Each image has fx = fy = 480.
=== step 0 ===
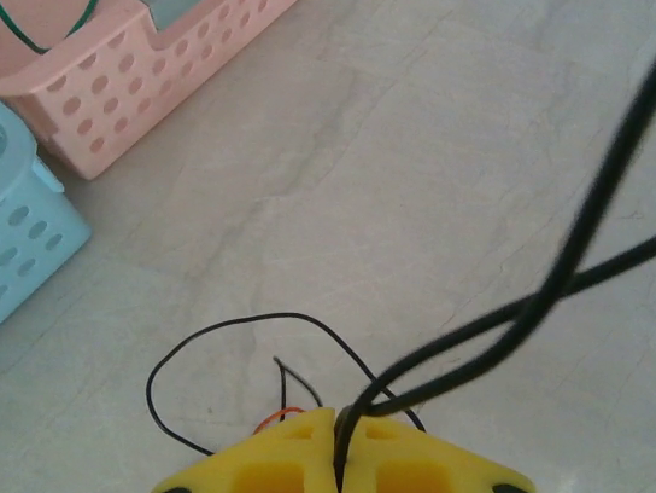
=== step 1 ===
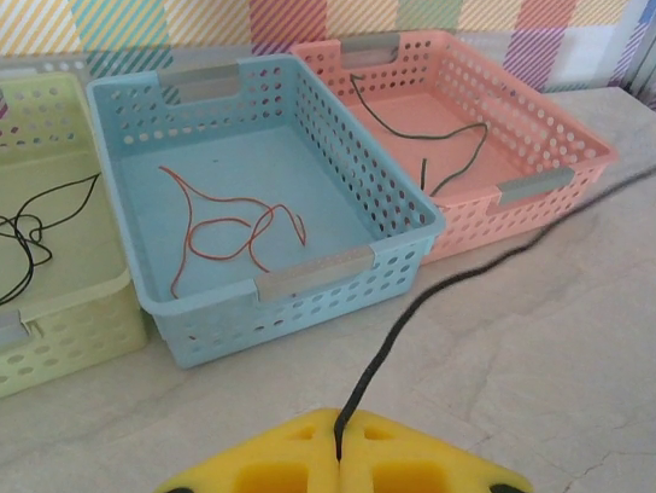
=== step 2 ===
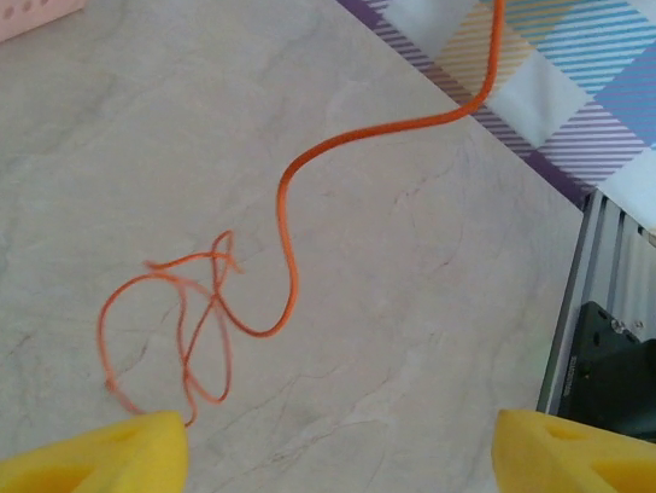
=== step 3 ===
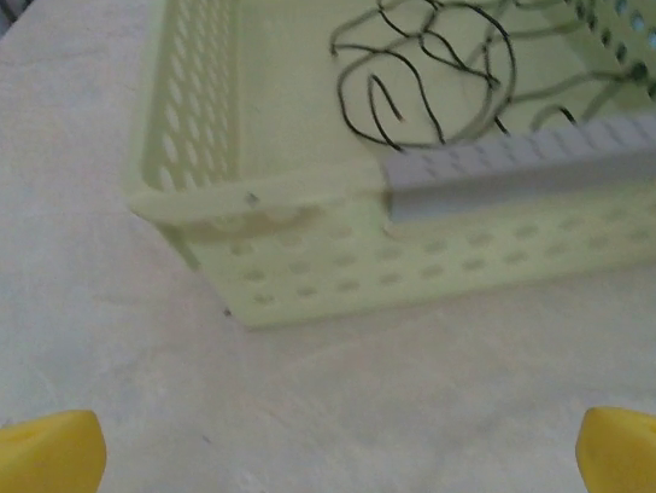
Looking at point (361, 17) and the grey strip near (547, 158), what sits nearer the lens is the grey strip near (547, 158).
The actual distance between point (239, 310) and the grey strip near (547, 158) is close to 11 centimetres.
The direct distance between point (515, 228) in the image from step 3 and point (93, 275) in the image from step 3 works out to 17 centimetres.
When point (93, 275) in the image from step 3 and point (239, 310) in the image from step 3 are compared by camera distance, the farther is point (93, 275) in the image from step 3.
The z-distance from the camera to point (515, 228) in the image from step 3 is 14 centimetres.
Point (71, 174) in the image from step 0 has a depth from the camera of 24 centimetres.
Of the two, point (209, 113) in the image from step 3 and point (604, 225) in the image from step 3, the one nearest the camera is point (604, 225) in the image from step 3.
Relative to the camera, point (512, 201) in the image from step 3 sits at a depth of 11 centimetres.
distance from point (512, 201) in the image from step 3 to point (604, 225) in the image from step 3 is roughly 6 centimetres
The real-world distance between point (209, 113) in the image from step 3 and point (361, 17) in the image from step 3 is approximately 16 centimetres.
